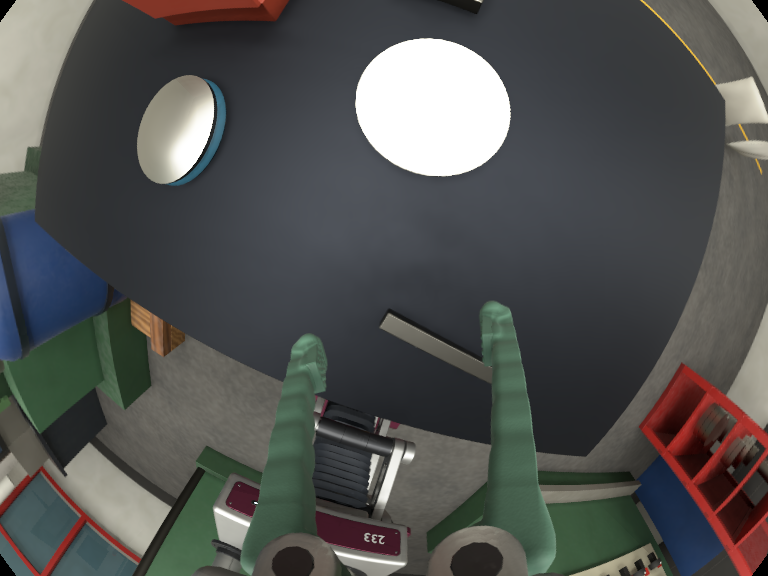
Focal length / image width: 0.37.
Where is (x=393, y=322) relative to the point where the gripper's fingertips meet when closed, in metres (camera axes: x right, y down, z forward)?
(0.001, 0.012, 0.165)

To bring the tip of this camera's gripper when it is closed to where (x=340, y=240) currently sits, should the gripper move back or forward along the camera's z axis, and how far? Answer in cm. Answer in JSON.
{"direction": "forward", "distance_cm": 15.7}

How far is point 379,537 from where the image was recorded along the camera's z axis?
30.7 centimetres

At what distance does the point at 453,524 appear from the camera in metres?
1.56

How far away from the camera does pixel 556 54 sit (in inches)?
9.24

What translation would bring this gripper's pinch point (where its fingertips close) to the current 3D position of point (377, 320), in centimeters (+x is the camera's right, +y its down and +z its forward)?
(-1.9, 1.1, 18.5)

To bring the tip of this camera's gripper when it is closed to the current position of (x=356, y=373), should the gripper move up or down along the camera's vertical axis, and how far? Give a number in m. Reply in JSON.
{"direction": "down", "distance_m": 0.090}

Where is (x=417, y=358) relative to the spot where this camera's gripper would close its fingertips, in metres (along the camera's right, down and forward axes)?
(0.035, 0.065, 0.199)

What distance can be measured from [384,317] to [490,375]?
168 millimetres

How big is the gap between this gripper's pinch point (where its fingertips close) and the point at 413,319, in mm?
185

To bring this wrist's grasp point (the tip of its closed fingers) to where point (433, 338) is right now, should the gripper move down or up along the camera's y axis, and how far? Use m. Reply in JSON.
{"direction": "down", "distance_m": 0.032}

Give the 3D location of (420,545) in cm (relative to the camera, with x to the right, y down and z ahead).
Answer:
(35.5, 250.1, 190.9)

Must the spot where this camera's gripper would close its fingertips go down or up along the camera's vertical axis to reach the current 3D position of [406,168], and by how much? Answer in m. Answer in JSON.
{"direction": "up", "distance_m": 0.161}

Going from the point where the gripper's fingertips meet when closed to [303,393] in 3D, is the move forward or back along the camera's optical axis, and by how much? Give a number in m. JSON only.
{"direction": "back", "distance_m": 0.059}

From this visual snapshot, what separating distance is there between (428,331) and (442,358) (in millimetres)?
41

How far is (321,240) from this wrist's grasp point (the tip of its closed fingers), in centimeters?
20.0

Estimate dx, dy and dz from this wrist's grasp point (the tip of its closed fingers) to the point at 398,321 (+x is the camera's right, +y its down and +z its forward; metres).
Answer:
(0.007, 0.010, 0.165)

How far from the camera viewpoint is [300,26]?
243mm

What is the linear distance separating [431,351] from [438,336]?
0.83 inches

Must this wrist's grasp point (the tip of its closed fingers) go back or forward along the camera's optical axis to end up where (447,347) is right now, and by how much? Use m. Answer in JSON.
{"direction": "forward", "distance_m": 0.172}
